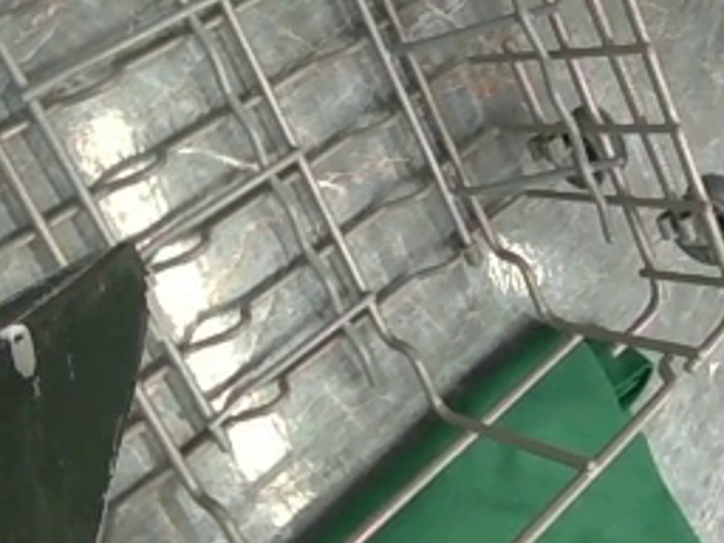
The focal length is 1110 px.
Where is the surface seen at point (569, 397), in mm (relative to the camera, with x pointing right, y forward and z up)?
(80, 428, -48)

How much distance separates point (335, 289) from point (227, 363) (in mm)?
45

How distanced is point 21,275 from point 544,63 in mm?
175

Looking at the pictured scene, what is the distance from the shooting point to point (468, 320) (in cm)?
42.6

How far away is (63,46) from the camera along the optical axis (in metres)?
0.333

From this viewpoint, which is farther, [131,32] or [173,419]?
[173,419]

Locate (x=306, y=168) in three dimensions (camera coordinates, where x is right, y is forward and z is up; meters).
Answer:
(-0.018, 0.380, 0.036)

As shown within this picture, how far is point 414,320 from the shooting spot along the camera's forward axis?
0.413 meters

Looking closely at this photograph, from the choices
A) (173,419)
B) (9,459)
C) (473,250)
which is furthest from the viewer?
(473,250)

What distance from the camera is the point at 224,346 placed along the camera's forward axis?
37.2cm

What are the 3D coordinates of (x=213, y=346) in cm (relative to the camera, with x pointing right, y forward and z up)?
(-4.7, 37.0, -2.3)

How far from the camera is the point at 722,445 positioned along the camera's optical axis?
1.696ft

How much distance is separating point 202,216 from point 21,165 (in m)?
0.059

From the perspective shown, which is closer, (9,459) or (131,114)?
(9,459)

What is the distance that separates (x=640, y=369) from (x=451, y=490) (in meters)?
0.099

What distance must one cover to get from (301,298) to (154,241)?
0.187ft

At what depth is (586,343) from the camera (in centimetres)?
43.7

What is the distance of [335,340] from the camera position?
394 millimetres

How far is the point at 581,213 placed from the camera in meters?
0.456

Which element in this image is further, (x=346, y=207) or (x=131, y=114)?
(x=346, y=207)

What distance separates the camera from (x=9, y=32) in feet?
1.066

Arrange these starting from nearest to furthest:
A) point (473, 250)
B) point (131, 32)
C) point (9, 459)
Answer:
point (9, 459), point (131, 32), point (473, 250)

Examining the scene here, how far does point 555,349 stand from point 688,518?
0.449ft
